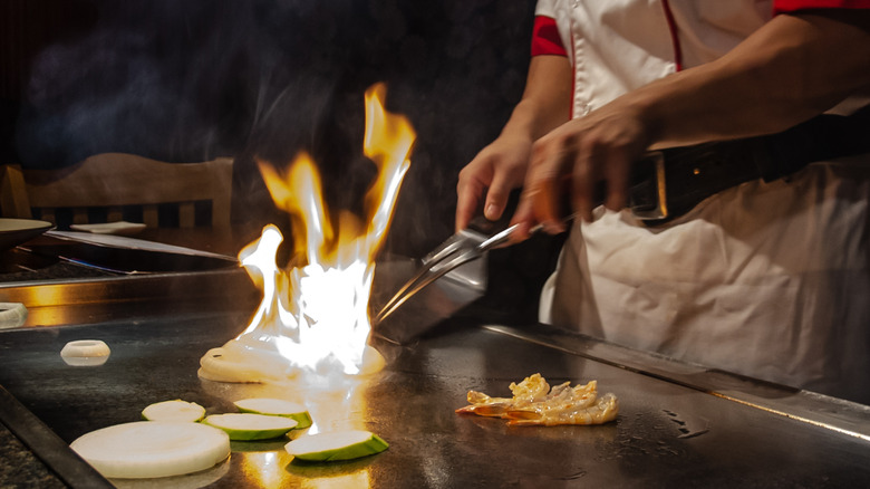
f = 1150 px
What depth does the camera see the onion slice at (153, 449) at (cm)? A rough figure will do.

Approximately 64cm.

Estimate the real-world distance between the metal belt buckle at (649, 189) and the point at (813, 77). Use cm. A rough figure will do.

~14cm

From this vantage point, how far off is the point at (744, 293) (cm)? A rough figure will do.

Around 93cm.

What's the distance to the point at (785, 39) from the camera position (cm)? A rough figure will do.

Roughly 82cm from the viewpoint.

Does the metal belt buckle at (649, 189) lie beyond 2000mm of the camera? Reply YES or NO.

NO

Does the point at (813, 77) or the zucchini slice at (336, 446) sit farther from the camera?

Probably the point at (813, 77).

